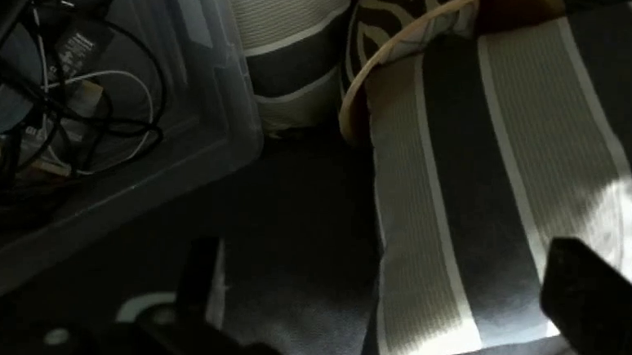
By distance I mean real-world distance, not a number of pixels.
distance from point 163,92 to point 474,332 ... 50.0cm
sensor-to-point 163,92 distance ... 80.7cm
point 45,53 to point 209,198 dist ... 25.4cm
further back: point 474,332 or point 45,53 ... Point 45,53
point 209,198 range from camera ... 73.8cm
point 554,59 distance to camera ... 66.3cm
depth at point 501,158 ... 61.4cm
